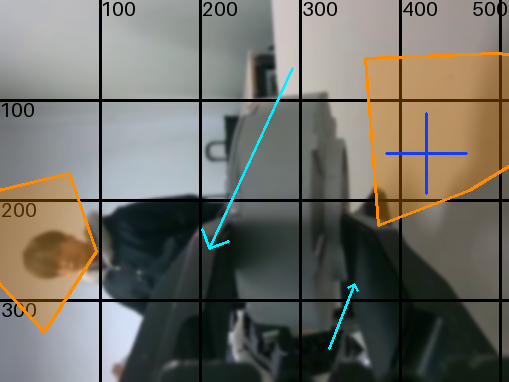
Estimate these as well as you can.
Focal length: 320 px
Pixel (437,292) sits 6.1 centimeters from the camera.
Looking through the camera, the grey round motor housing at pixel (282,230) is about 8.6 centimeters away.
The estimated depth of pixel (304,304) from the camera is 9.1 centimeters.
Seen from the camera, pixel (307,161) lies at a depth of 8.6 centimeters.
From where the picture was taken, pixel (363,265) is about 7.9 centimeters away.
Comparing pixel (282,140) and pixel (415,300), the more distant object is pixel (282,140).
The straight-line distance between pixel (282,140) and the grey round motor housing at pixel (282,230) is 2.6 centimeters.
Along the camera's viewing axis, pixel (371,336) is 7.4 centimeters out.
